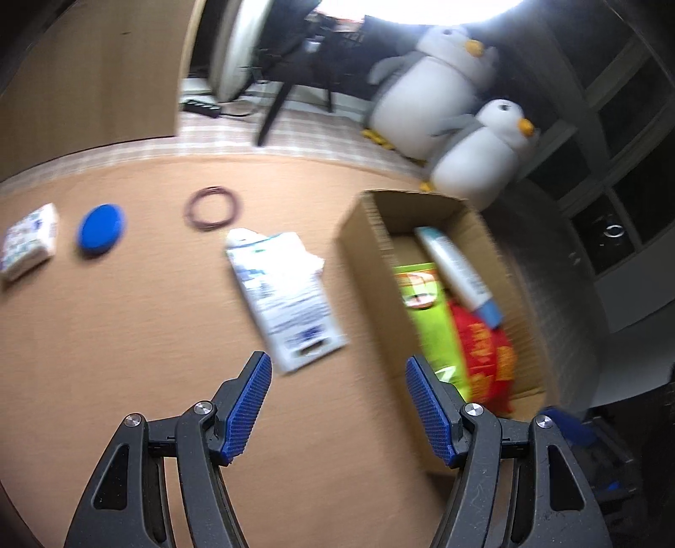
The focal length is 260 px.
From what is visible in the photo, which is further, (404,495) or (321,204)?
(321,204)

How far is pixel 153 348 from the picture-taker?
16.6cm

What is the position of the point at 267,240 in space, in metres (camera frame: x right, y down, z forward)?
(-0.065, -0.041, 0.231)

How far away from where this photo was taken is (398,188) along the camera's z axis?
370 mm

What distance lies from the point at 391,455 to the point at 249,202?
0.961ft

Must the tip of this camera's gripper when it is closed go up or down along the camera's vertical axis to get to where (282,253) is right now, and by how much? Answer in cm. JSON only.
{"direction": "up", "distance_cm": 6.3}

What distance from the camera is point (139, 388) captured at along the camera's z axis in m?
0.148

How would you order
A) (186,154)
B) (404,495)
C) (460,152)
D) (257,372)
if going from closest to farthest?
(257,372)
(404,495)
(186,154)
(460,152)

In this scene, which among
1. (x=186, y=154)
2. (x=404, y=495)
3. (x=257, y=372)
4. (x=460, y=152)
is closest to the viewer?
(x=257, y=372)

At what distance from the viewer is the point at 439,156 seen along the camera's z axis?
1.168 ft

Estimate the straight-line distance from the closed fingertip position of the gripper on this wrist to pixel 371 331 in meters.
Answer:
0.117

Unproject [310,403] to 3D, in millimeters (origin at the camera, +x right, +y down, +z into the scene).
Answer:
(-23, 98, 199)

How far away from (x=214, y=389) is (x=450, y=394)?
0.170m

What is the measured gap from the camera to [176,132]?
0.842 feet

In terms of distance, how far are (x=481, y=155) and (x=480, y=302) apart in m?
0.213

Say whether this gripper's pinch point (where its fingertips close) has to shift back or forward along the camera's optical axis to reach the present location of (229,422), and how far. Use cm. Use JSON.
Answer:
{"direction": "back", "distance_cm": 6.2}

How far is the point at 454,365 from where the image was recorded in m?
0.208

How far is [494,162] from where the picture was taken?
11.66 inches

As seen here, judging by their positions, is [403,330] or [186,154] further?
[186,154]

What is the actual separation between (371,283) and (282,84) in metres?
0.283

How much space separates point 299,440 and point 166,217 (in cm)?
24.2

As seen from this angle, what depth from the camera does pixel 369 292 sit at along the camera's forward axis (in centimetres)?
23.3

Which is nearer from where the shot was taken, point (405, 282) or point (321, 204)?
point (405, 282)

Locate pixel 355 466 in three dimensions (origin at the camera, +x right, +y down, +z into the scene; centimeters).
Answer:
(1.5, 15.8, 18.7)

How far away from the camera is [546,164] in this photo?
0.715 metres

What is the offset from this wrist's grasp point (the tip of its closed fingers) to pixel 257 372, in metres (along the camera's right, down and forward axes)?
(-0.033, 0.001, -0.030)

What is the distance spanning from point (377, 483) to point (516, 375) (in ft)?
0.704
